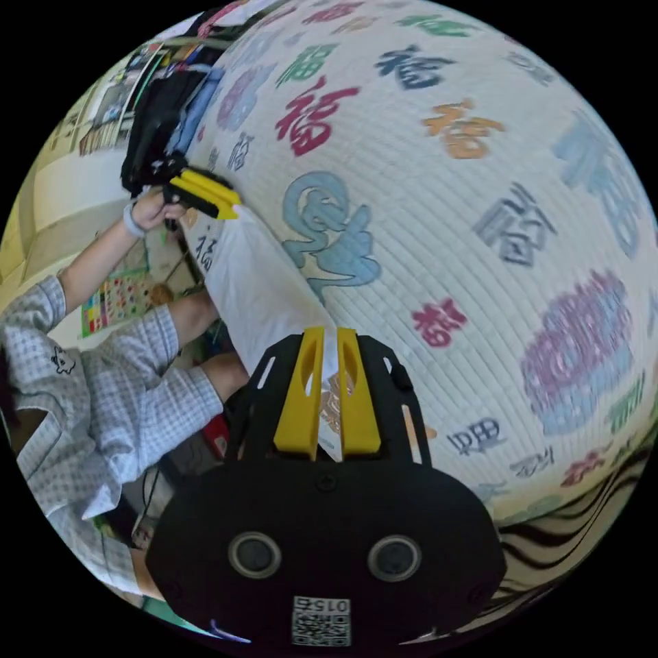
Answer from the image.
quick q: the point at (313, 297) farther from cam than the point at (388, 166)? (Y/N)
Y

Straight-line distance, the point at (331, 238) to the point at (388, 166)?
0.073 m

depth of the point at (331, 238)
0.148 m

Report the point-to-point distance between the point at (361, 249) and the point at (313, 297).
0.063 m

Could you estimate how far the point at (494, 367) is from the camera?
0.110 m

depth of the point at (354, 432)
0.062 m

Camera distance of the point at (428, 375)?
0.146 m

